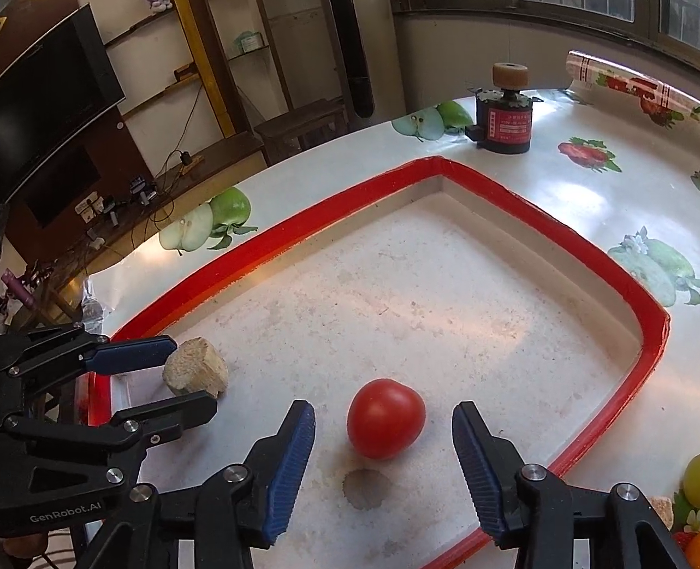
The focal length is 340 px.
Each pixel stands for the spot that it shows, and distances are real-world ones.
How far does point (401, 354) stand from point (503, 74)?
26.6cm

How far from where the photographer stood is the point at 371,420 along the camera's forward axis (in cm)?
12.4

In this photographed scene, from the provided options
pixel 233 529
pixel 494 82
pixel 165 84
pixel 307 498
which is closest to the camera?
pixel 233 529

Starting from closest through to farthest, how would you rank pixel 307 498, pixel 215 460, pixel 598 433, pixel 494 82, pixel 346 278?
pixel 598 433 → pixel 307 498 → pixel 215 460 → pixel 346 278 → pixel 494 82

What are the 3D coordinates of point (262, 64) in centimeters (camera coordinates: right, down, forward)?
(-52.9, -127.9, 159.7)

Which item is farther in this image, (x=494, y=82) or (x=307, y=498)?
(x=494, y=82)

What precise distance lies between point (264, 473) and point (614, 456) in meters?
0.151

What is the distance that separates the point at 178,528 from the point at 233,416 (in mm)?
108

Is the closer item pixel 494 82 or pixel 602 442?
pixel 602 442

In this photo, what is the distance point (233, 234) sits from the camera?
280mm

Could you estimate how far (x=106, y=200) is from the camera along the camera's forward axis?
156.1 cm

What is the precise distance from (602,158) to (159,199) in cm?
180.2

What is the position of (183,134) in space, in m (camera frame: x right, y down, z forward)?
(-1.009, -0.921, 1.700)

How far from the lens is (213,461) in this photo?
0.148 meters

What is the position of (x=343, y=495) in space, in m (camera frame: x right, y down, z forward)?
(-0.005, 0.092, 0.126)

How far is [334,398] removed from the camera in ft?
0.524

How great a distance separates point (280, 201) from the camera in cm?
29.1

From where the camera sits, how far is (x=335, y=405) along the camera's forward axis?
6.17 inches

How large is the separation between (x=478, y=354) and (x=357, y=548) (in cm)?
11.0

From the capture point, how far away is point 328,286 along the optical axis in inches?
8.36

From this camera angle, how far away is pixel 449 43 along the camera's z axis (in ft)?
4.510

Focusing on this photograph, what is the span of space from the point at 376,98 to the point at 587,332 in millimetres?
1913
